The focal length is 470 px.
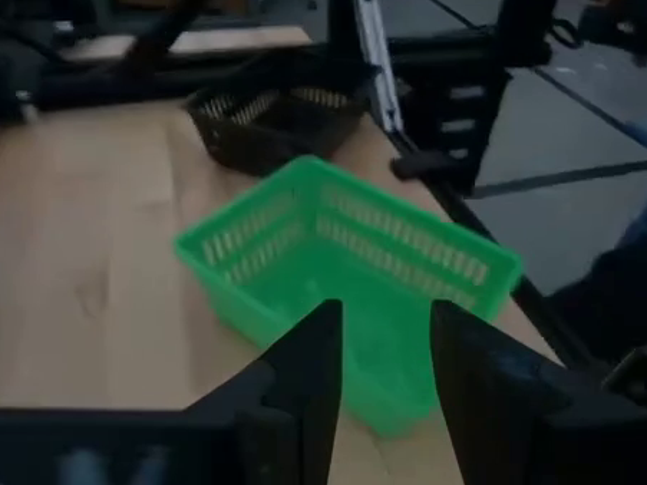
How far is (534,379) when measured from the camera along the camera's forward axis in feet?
0.218

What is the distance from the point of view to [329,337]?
3.29 inches

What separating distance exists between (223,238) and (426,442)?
15.2cm

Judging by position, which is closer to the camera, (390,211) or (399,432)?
(399,432)

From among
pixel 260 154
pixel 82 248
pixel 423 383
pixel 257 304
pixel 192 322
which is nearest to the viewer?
pixel 257 304

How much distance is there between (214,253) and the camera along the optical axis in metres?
0.262

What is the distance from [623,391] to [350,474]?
13.8 centimetres

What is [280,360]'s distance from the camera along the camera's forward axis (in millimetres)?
74

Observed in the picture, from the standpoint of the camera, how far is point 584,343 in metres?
0.264

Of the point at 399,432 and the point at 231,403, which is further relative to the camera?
the point at 399,432

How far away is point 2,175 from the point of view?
37.7cm

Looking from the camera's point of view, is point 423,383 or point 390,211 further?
point 390,211

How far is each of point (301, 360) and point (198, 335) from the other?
0.211 meters

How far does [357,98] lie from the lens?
43.0 centimetres

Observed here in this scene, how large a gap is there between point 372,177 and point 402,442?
0.743 feet

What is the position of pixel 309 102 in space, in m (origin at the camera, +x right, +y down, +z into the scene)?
(-0.014, -0.144, 0.480)

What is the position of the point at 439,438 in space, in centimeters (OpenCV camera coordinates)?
(5.8, 9.8, 22.7)

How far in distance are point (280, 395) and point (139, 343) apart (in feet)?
0.743

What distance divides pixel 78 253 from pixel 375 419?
225 millimetres

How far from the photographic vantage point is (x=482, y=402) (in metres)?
0.076

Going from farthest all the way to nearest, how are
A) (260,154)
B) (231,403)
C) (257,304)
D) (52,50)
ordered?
(52,50)
(260,154)
(257,304)
(231,403)

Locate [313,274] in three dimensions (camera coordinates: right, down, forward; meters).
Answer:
(-0.006, 0.021, 0.306)

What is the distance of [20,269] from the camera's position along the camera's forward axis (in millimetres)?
304
